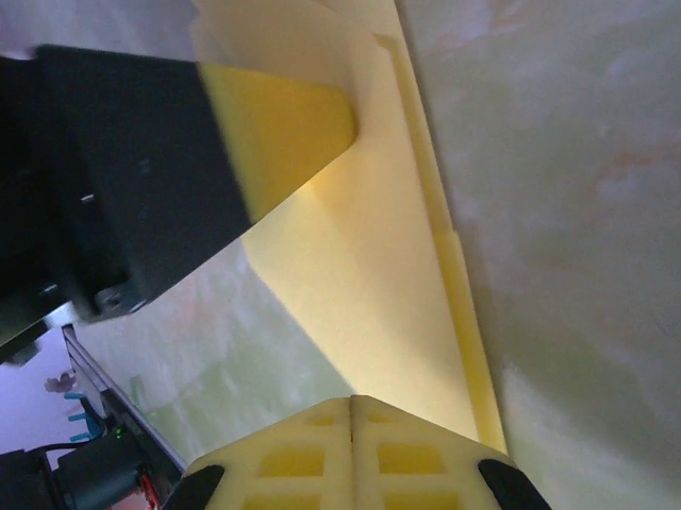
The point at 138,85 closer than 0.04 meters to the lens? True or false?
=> false
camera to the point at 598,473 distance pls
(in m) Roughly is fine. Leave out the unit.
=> 0.09
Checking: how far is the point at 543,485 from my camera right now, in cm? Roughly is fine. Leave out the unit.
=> 10
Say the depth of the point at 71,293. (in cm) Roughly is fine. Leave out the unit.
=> 10
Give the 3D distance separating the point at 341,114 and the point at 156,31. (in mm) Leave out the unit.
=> 132
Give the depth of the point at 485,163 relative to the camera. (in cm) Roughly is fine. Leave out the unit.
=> 9
